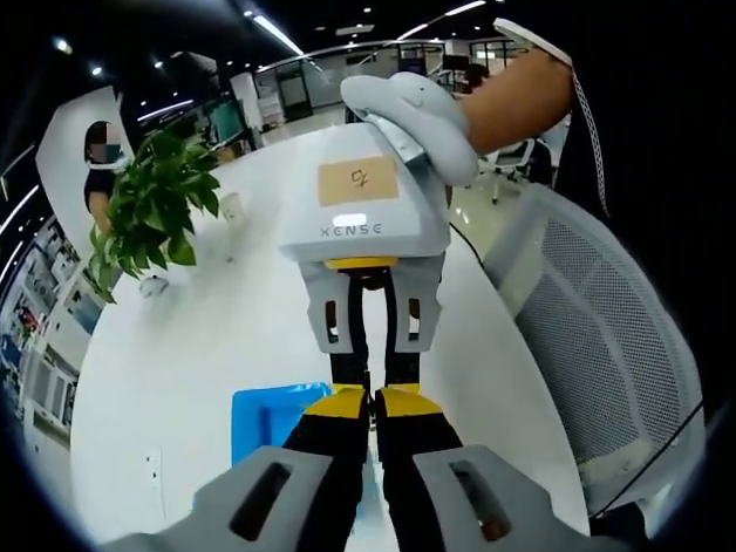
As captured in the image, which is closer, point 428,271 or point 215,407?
point 428,271

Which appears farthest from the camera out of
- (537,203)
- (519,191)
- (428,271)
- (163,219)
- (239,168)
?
(519,191)

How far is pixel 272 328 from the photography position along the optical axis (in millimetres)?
360

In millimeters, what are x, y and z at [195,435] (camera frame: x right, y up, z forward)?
(-255, -234, 240)

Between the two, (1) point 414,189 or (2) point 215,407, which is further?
(2) point 215,407

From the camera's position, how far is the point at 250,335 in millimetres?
357

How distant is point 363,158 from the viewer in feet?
0.247

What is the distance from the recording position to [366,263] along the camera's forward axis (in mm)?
86

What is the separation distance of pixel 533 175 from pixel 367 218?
2358mm

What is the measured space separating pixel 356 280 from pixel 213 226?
0.718 m

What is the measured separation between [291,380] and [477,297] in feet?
0.941

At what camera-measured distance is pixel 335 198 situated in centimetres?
7.5

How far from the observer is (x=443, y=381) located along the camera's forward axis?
26.5 centimetres

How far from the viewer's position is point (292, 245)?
79mm

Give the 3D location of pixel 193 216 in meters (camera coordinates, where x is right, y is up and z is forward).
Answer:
(-0.693, 0.239, 0.787)

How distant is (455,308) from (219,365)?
0.371 metres

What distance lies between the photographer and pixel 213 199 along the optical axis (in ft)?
1.524

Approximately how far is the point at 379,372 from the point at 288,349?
0.134 metres

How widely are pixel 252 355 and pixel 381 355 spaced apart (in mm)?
194

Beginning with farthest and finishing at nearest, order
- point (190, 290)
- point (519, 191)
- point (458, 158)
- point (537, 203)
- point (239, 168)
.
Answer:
point (519, 191) → point (239, 168) → point (190, 290) → point (537, 203) → point (458, 158)

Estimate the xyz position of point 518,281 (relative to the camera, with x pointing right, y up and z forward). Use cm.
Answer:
(24.2, -0.9, 34.5)

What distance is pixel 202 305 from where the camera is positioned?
0.426m

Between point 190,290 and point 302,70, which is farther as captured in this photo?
point 302,70
